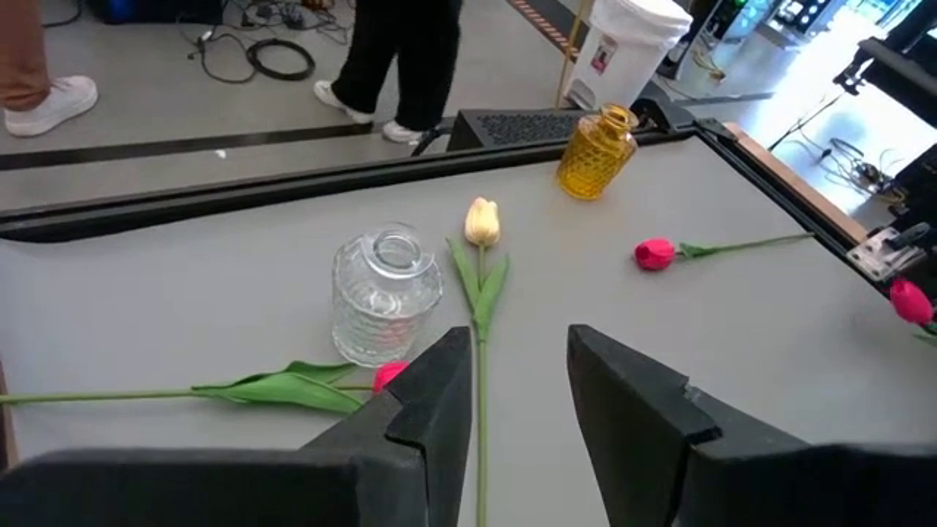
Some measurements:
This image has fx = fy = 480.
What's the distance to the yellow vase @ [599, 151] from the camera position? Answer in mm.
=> 520 mm
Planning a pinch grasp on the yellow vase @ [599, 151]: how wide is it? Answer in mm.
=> 66 mm
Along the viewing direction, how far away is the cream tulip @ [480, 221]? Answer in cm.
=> 44.2 cm
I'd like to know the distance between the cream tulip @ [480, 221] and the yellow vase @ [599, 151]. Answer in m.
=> 0.175 m
